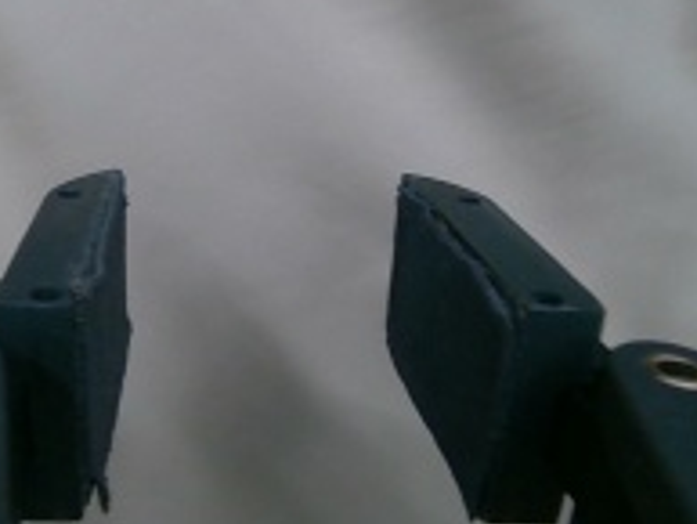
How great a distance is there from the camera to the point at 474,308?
86 mm

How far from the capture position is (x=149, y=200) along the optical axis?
0.497 ft

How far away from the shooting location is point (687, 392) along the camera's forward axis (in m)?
0.076

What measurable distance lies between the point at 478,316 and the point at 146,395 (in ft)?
0.232

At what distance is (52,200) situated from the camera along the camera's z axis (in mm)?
92

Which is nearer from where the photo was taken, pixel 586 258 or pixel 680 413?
pixel 680 413

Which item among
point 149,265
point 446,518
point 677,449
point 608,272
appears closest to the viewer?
point 677,449

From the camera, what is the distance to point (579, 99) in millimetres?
187

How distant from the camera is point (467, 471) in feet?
0.286

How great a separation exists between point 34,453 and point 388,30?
0.141 m

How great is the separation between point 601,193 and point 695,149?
0.026m

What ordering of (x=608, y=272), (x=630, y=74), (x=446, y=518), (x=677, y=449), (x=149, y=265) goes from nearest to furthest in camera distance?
(x=677, y=449), (x=446, y=518), (x=149, y=265), (x=608, y=272), (x=630, y=74)

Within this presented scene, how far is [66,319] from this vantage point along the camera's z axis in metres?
0.071

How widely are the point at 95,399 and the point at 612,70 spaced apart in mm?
154

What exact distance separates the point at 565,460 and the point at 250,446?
0.211ft

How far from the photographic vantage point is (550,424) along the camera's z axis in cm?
8.2

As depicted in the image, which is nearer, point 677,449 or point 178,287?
point 677,449

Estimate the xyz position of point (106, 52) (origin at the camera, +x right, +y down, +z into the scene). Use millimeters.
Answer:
(-54, -47, 166)

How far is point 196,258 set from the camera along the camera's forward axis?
14.8cm

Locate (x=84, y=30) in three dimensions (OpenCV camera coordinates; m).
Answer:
(-0.060, -0.053, 0.168)

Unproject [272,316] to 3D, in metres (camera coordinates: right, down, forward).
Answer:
(-0.015, 0.010, 0.146)

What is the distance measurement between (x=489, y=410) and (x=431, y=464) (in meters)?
0.050

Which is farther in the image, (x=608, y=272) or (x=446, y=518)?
(x=608, y=272)
